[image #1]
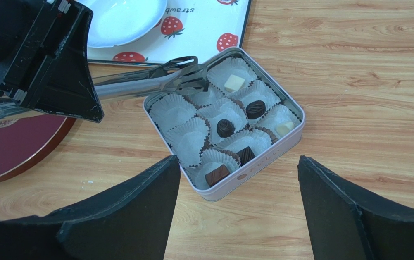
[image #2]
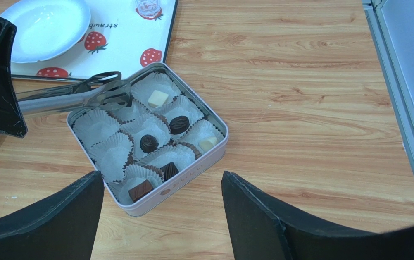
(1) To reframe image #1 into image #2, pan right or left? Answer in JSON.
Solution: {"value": "right"}
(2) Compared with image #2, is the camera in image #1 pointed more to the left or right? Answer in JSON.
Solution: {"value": "left"}
